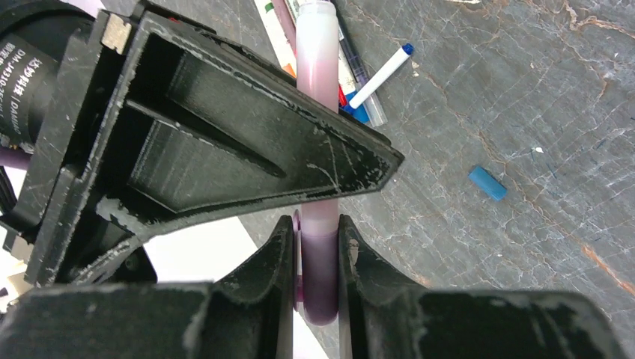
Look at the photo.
Input: What's the distance from my viewpoint to the surface at (156, 188)?
Output: approximately 11.0 cm
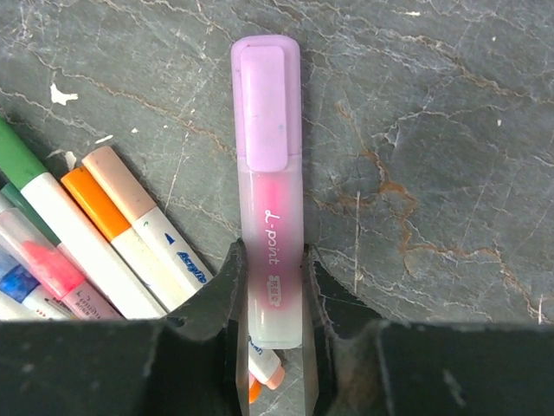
Input: What's the distance from my viewpoint to the surface at (199, 152)?
Output: approximately 14.7 cm
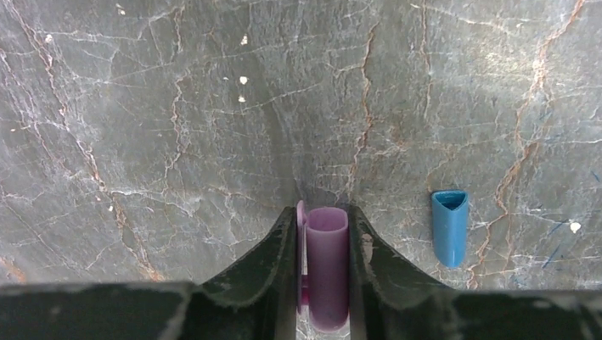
Input: What's the distance from my viewpoint to the surface at (341, 259)?
Output: approximately 12.6 cm
